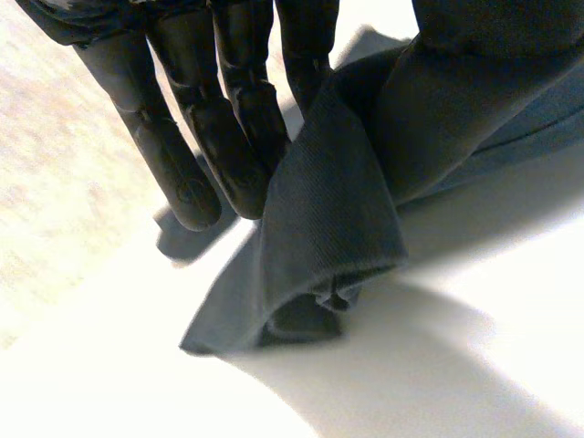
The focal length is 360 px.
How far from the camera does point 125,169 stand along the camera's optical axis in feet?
1.967

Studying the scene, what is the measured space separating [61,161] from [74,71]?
0.454 feet

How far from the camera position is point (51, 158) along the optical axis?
54.8 cm

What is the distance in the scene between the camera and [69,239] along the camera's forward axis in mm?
577

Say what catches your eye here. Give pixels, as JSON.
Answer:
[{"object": "garment", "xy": [338, 220]}]

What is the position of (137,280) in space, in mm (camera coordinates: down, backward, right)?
(68, -415, -181)

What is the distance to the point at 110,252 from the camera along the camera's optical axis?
60.9 cm

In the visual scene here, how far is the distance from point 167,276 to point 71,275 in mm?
325

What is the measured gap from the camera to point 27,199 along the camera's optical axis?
0.543 metres

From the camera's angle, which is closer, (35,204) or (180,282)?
(180,282)

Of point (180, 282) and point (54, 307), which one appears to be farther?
point (54, 307)

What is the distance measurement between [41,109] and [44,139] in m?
0.044

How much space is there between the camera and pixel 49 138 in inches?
21.38

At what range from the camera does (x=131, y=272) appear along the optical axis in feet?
1.491

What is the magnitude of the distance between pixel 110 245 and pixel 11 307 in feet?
0.555

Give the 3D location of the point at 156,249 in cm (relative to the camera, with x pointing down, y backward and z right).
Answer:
(3.5, -45.9, -17.5)

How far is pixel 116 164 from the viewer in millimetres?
592
